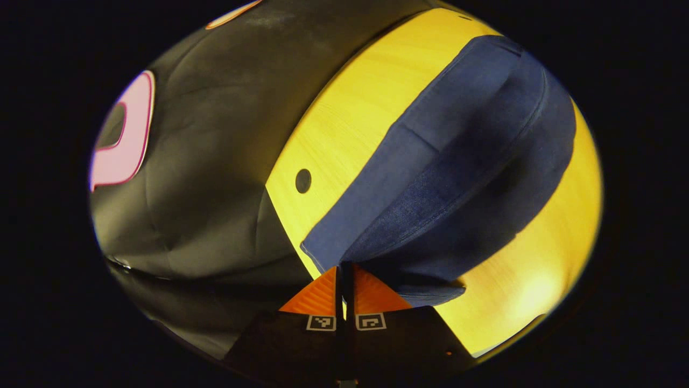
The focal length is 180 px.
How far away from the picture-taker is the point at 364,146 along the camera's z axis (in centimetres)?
22.8

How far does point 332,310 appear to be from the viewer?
75 millimetres

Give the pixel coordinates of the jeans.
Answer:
[457, 162]

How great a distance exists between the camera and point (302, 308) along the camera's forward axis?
76 mm

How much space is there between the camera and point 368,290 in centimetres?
9.6

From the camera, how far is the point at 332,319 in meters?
0.063

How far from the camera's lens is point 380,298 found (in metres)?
0.085

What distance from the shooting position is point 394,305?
0.246ft
